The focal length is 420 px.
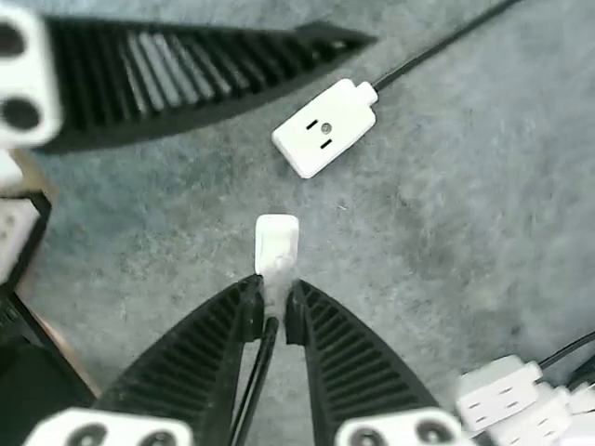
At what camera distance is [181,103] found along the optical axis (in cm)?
7.7

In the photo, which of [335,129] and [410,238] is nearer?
[335,129]

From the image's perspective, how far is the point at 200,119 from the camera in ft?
0.265

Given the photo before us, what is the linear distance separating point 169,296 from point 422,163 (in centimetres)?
16.7

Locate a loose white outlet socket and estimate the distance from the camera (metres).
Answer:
[325, 138], 0.212 metres

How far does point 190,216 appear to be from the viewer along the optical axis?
0.779 feet

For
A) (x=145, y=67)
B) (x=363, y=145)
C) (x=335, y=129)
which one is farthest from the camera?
(x=363, y=145)

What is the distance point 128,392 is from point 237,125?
0.167 metres

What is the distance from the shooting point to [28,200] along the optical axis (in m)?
0.226

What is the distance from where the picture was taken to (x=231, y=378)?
0.100m

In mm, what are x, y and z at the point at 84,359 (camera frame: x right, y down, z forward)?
(-136, 83, 257)

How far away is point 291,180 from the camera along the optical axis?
9.27 inches

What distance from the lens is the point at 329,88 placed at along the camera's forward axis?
0.684ft

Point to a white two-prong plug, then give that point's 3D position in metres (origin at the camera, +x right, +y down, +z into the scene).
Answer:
[276,243], at (-0.010, 0.007, 0.140)

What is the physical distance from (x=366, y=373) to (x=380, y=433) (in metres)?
0.020

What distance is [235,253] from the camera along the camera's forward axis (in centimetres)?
24.5

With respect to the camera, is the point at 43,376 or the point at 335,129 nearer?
the point at 335,129

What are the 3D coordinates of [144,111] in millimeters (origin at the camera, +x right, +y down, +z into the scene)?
(-28, -20, 74)
